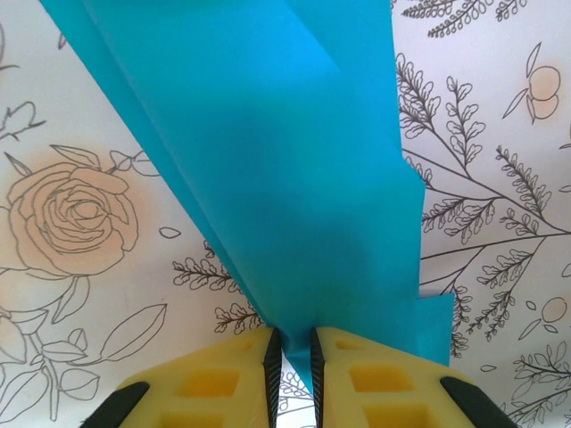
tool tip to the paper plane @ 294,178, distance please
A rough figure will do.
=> Around 5 centimeters, I'd say.
